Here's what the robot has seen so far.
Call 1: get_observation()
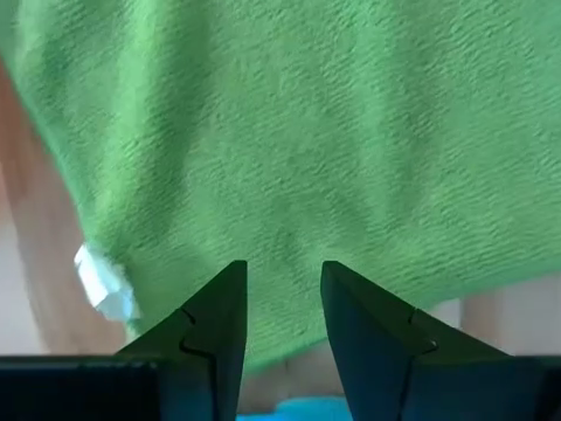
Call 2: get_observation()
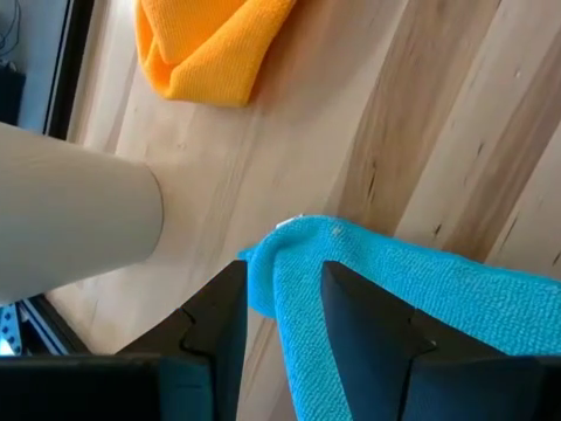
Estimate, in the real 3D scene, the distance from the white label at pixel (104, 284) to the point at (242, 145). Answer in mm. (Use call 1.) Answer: 72 mm
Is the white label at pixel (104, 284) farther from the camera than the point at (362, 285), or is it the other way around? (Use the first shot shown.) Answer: the white label at pixel (104, 284)
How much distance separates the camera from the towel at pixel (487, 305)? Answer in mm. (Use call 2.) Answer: 156 mm
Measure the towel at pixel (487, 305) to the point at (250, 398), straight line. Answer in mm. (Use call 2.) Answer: 177 mm
